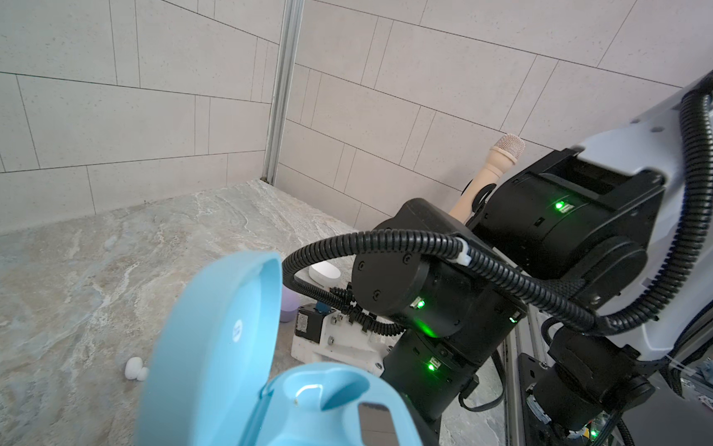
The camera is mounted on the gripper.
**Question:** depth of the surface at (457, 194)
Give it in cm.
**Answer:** The surface at (457, 194) sits about 69.7cm away.

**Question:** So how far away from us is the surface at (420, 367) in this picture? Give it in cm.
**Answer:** Around 20.1cm.

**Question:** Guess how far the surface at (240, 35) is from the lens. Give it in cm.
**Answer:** Looks like 63.9cm.

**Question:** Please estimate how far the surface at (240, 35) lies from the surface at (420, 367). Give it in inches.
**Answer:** Close to 28.5in.

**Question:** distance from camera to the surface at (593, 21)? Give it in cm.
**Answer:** Its depth is about 54.9cm.

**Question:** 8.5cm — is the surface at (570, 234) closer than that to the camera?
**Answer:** no

